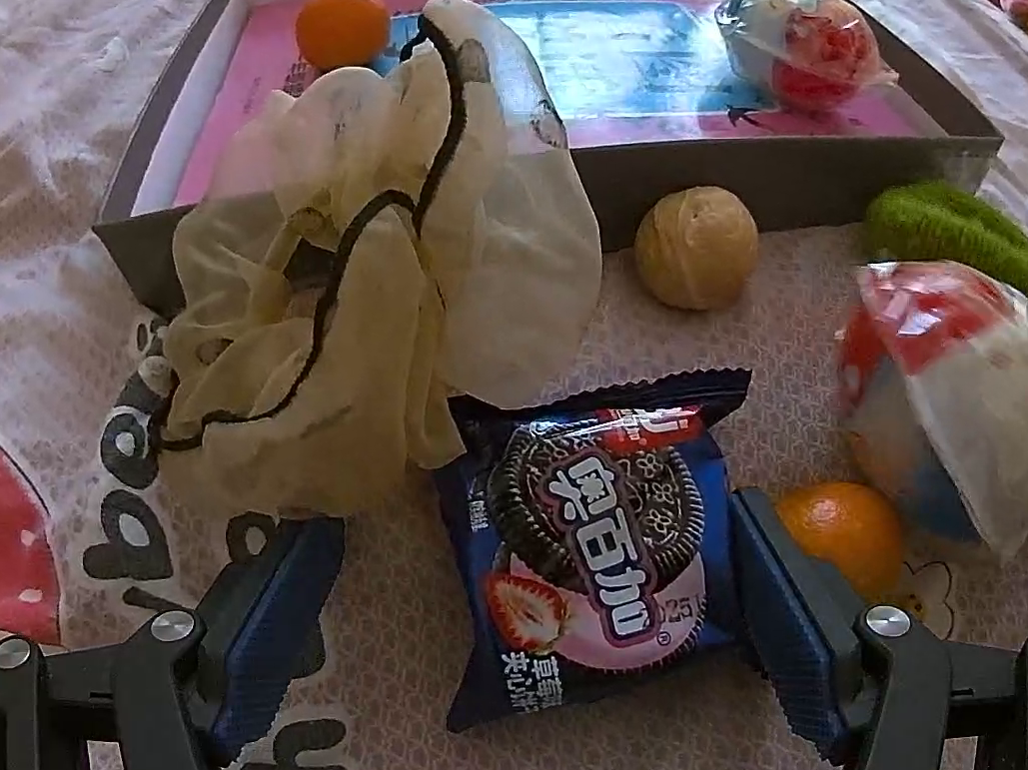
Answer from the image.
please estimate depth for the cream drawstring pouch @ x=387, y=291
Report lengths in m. It's 0.090 m away.
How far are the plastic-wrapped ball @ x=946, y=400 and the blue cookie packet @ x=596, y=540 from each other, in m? My estimate is 0.070 m.
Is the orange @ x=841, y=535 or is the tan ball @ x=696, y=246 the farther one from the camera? The tan ball is further.
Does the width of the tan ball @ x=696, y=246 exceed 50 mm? no
